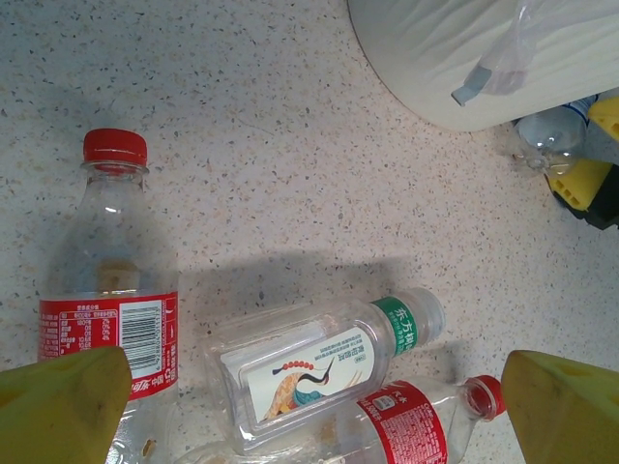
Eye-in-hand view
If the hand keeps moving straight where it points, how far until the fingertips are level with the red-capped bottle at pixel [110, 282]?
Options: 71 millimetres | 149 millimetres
71 millimetres
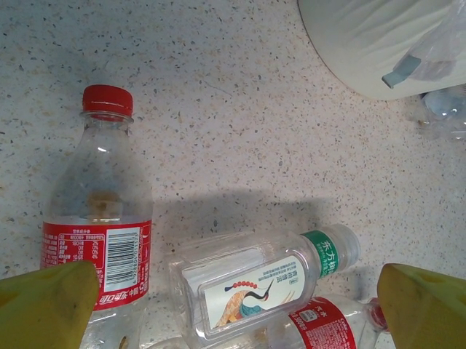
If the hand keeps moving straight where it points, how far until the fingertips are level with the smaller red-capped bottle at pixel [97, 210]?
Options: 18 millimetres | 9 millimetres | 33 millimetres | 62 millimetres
62 millimetres
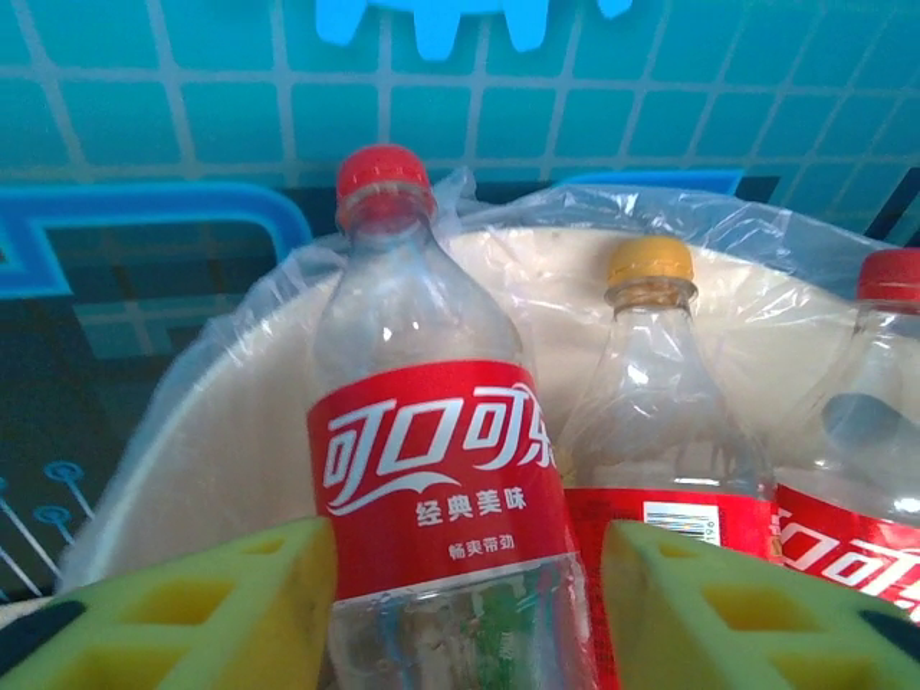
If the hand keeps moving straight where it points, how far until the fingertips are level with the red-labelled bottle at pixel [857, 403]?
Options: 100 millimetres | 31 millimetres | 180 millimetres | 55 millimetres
100 millimetres
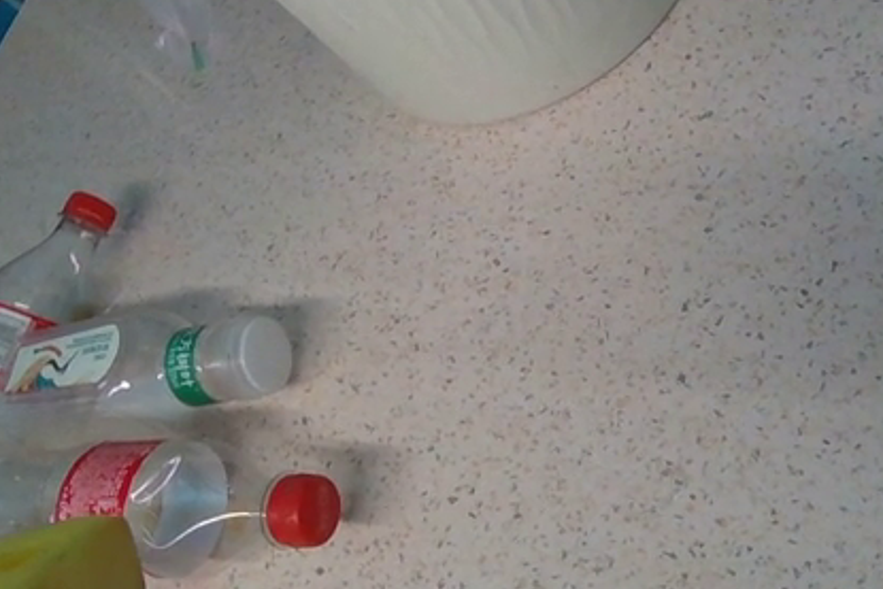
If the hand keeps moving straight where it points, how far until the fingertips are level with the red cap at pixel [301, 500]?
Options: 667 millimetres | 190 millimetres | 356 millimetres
190 millimetres
